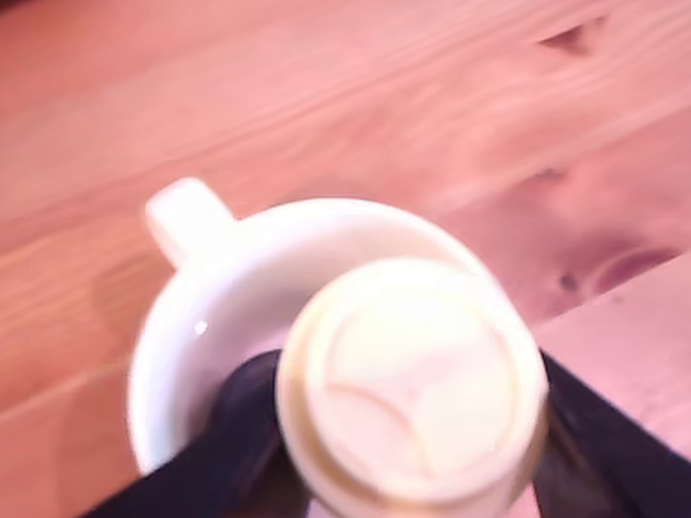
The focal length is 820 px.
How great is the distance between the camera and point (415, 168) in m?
0.28

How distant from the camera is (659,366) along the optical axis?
25.9cm

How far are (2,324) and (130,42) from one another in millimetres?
107

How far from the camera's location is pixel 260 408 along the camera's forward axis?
0.11 metres

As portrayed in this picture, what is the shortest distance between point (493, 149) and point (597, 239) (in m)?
0.05

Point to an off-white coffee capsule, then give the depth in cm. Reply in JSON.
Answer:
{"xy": [413, 393], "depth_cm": 10.5}

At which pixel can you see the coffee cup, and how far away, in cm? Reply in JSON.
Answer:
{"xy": [190, 335], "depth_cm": 18.4}

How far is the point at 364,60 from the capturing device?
0.967 feet

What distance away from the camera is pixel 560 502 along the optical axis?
10.4 cm

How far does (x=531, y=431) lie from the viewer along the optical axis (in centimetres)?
10.5

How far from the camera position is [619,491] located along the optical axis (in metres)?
0.08

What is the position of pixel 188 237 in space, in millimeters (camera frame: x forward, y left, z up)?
(193, 37, 5)

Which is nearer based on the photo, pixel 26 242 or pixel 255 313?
pixel 255 313

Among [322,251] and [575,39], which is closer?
[322,251]

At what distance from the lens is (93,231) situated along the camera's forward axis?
10.55 inches

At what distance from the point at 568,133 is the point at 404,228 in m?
0.13

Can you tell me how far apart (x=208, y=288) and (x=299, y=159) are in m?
0.11

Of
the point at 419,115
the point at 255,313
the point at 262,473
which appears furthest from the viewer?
the point at 419,115

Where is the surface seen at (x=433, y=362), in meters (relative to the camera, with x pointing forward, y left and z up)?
(0.108, -0.012, -0.013)
